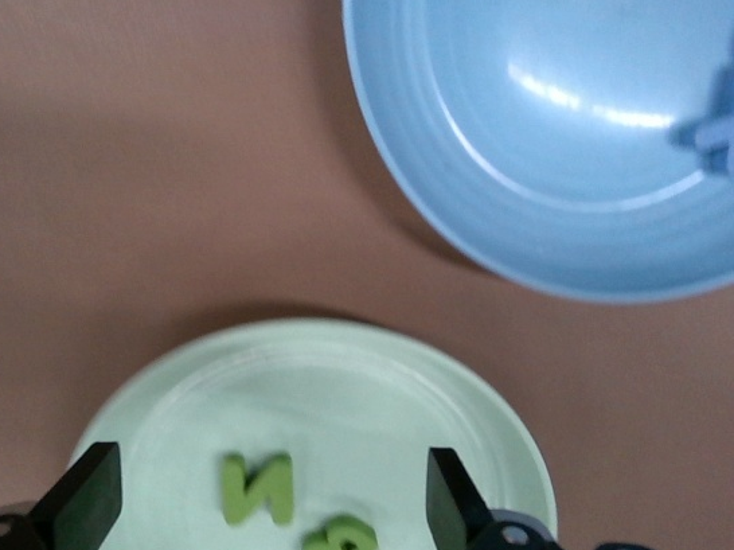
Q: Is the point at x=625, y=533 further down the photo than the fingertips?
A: yes
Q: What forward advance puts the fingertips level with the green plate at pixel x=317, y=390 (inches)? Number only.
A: 1.9
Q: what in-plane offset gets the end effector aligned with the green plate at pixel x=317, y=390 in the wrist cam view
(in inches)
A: 0.6 right / 0.4 up
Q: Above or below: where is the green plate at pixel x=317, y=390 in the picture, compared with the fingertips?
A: above
